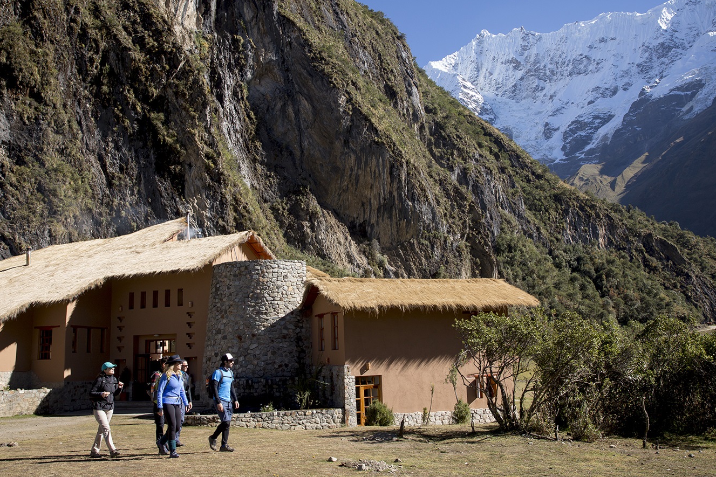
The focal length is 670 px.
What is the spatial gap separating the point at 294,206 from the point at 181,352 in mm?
29214

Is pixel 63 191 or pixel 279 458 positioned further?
pixel 63 191

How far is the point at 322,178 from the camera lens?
5589 cm

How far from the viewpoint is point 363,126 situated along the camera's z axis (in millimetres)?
57388

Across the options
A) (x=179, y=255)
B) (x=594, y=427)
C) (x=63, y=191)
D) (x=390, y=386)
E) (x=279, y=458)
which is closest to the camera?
(x=279, y=458)

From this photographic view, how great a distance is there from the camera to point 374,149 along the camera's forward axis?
189ft

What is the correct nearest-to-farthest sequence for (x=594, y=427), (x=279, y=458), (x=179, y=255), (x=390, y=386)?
(x=279, y=458)
(x=594, y=427)
(x=390, y=386)
(x=179, y=255)

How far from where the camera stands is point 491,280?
23895mm

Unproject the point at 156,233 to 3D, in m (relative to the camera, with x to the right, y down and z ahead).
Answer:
(-9.03, -0.26, 30.48)

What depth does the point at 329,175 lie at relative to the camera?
56116 mm

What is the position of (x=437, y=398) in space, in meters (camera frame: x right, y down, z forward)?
(2.51, 5.00, 21.42)

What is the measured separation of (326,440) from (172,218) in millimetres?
27550

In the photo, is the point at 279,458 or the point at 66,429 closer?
the point at 279,458

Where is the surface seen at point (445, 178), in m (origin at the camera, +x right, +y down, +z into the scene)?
(9.31, -6.40, 71.43)

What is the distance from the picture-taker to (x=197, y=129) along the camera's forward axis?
43835 millimetres

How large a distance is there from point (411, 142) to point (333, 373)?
50564mm

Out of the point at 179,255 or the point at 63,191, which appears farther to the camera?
the point at 63,191

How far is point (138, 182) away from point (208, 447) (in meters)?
29.2

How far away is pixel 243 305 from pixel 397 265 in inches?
1466

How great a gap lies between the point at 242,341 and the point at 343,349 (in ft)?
12.6

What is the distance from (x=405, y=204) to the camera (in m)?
59.7

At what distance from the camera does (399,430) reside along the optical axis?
17.3 metres

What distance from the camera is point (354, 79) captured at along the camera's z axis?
60940 mm
